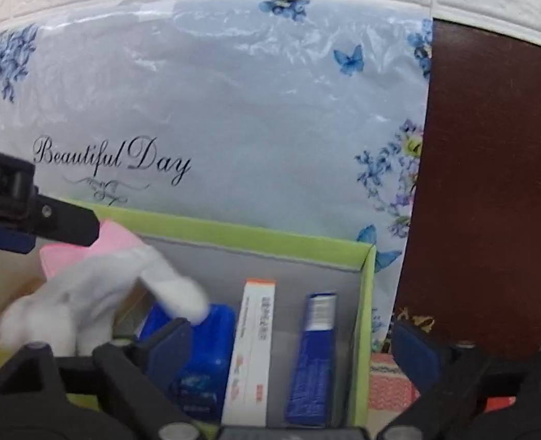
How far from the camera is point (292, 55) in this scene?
0.734 feet

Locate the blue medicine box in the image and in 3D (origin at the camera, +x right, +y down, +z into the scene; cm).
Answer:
(207, 360), at (-3.3, 7.3, 18.9)

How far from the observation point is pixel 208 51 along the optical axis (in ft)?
0.774

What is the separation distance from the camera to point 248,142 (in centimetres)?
25.1

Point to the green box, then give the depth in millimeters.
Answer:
(264, 243), 261 millimeters

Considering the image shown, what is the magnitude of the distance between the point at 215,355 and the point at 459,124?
19.7 cm

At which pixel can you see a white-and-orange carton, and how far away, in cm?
(250, 354), 18.1 cm

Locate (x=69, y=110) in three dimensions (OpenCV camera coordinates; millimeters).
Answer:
(-168, -92, 280)

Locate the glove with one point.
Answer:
(100, 293)

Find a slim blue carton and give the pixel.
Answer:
(313, 354)

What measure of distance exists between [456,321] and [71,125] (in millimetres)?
347

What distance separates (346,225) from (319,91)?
89mm

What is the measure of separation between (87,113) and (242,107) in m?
0.134

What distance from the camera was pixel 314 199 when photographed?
253mm

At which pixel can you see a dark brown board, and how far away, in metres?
[532, 185], 0.209 metres

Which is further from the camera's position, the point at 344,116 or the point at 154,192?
the point at 154,192

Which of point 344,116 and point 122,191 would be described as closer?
point 344,116

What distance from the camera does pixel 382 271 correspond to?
25.8 centimetres

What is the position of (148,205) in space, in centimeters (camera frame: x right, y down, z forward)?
(-9.6, -1.2, 29.0)

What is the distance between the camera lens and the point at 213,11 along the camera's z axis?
22.6 cm

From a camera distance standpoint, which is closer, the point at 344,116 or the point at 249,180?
the point at 344,116

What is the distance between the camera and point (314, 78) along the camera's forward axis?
0.226m

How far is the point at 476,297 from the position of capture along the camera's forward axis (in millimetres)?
247
